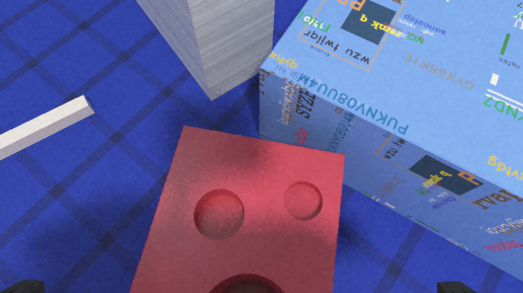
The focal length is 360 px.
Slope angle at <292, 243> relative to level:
0 degrees
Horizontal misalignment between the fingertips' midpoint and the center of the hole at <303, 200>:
4.4 cm
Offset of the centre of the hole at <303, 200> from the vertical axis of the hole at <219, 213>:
3.8 cm
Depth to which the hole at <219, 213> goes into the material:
1.2 cm
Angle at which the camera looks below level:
68 degrees
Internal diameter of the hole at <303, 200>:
1.8 cm
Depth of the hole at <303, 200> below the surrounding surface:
0.6 cm
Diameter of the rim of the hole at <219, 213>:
2.2 cm
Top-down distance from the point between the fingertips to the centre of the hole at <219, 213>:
3.3 cm
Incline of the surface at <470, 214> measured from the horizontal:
90 degrees
